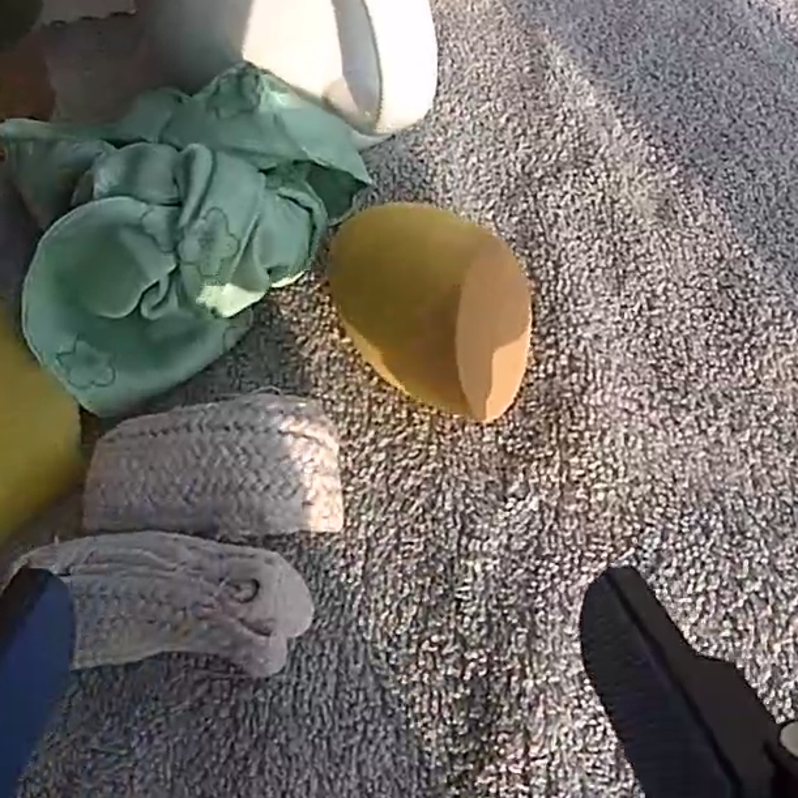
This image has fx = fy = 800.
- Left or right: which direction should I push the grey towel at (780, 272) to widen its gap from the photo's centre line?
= right
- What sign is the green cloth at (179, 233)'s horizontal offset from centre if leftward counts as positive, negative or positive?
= positive
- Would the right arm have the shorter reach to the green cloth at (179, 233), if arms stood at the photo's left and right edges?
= no
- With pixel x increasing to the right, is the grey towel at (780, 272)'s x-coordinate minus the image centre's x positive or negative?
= positive
